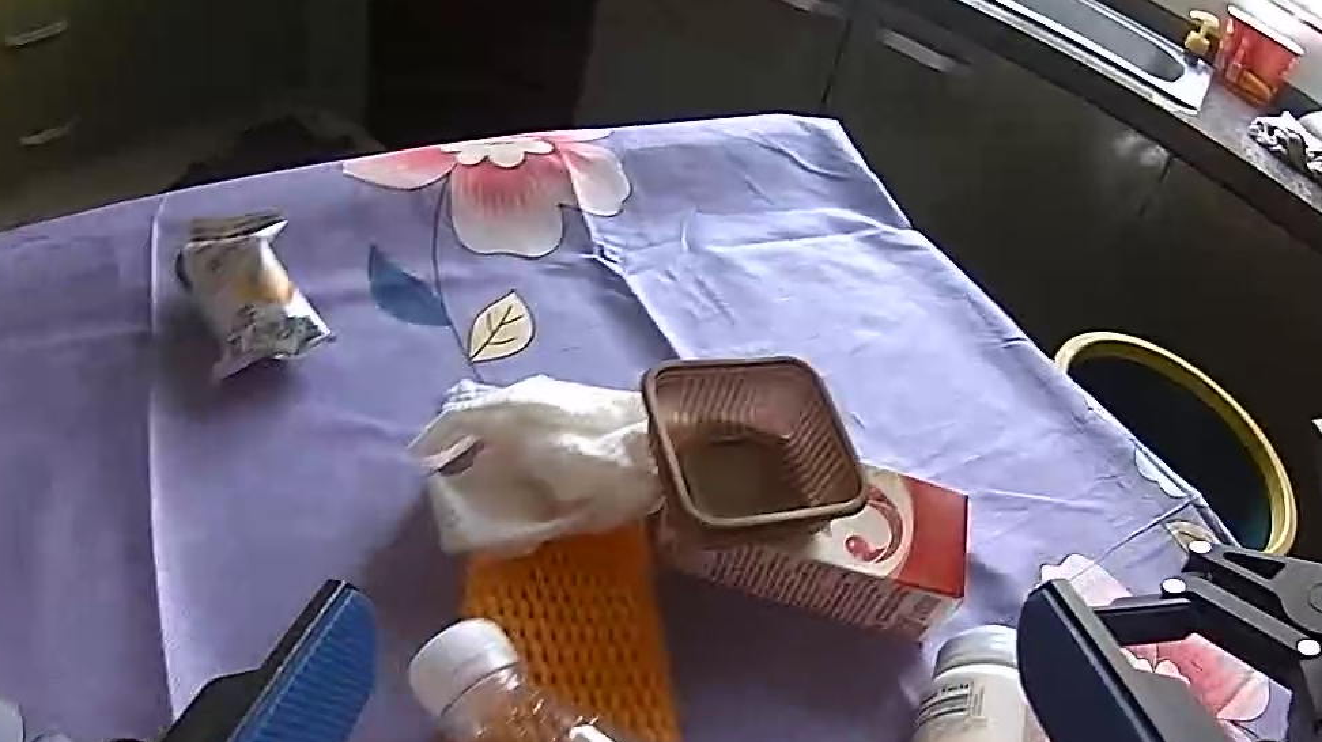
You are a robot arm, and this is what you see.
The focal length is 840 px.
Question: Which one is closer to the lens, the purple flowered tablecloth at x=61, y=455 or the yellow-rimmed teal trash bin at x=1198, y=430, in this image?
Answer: Closer: the purple flowered tablecloth

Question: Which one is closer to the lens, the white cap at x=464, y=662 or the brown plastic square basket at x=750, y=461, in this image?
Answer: Closer: the white cap

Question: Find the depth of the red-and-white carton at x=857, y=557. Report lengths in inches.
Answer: I'd say 11.3 in.

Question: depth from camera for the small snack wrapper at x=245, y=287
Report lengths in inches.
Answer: That's 12.4 in.

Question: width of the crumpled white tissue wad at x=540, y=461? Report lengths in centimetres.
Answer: Around 5.7 cm across.

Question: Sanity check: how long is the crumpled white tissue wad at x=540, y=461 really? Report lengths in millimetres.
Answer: Looks like 81 mm.

